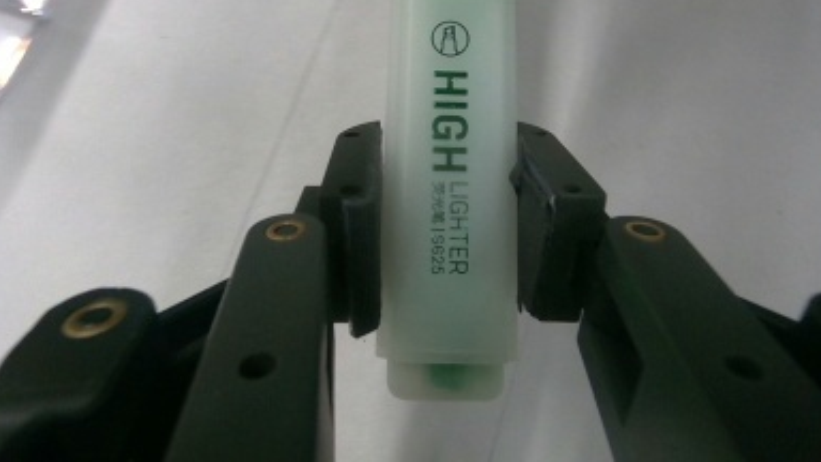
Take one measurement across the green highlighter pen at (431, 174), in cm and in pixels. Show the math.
Physical span: about 2.1 cm
Endpoints: (383, 174), (507, 174)
Apparent span = 507 - 383 = 124 px
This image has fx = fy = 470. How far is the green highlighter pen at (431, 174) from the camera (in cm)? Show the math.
Distance from the camera = focal length * physical span / apparent span = 470 * 2.1 / 124 = 8.0 cm
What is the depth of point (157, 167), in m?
0.159
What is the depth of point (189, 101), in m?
0.164
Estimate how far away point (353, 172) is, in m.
0.077
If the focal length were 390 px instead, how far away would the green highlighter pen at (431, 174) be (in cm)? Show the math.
Distance from the camera = focal length * physical span / apparent span = 390 * 2.1 / 124 = 6.6 cm
